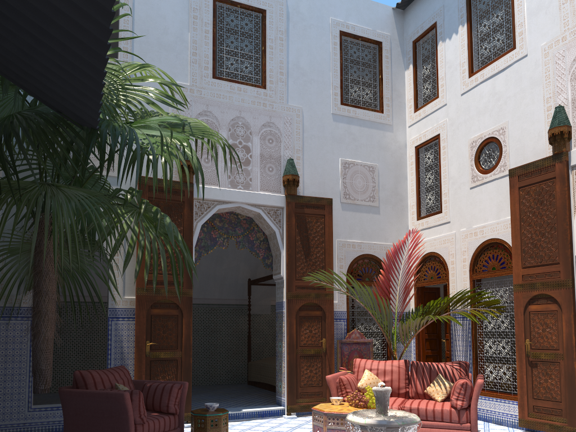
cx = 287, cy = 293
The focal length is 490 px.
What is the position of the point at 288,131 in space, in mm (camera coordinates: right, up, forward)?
(10, 1918, 5817)

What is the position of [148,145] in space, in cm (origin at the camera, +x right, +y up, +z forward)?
(-106, 113, 374)

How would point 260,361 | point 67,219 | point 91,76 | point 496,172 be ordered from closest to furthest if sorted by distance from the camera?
1. point 91,76
2. point 67,219
3. point 496,172
4. point 260,361

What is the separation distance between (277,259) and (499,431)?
296 centimetres

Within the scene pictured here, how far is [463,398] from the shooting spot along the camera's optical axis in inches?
161

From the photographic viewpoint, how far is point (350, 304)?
8.97 m

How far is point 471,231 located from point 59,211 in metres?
4.27

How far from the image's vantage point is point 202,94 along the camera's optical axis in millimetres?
5419

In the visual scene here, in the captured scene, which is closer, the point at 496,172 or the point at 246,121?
the point at 496,172

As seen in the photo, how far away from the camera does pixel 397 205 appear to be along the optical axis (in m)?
6.38

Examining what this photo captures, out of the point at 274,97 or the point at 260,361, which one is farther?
the point at 260,361

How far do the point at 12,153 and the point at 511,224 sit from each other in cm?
423

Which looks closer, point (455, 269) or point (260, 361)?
point (455, 269)

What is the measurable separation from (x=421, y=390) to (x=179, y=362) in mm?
2401

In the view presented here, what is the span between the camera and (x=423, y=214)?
6.34 metres

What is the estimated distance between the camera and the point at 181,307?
16.7 feet

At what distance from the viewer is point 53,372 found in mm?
7117

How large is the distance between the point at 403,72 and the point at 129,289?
4.57 meters

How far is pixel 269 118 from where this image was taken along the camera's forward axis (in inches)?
225

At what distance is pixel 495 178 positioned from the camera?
512cm

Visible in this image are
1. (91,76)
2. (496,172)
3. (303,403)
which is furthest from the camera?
(303,403)

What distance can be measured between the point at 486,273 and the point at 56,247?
13.9 ft

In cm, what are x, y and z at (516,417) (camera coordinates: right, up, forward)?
(223, -120, 481)
